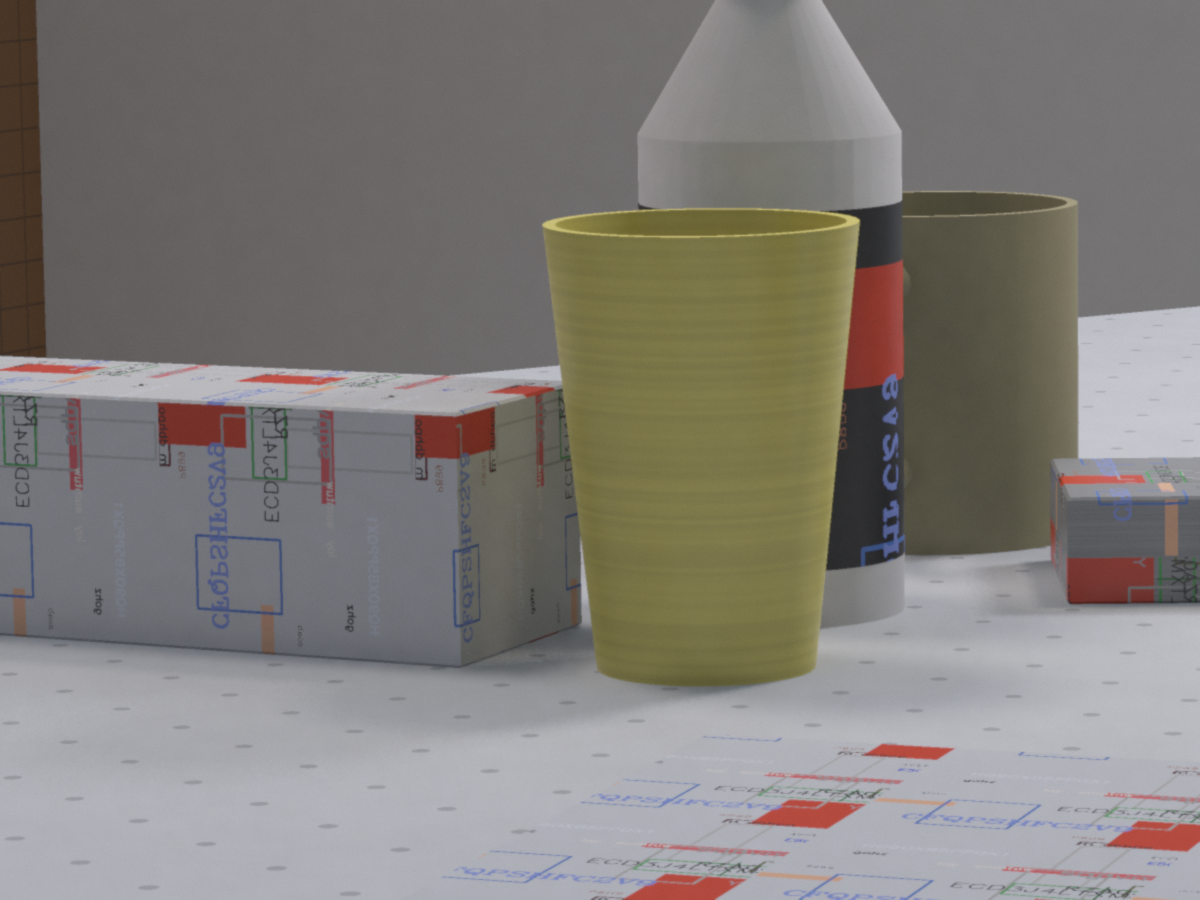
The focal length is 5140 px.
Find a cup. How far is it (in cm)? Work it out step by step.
Location: (703, 431)
Opposite edges: (570, 447), (837, 447)
Span in the image = 837 - 570 = 267 px
Actual span: about 6.6 cm
Distance = focal length * actual span / span in the image = 5140 * 6.6 / 267 = 127.1 cm
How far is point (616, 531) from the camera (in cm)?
126.0
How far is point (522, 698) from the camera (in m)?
1.248
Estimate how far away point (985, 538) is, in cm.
146.0
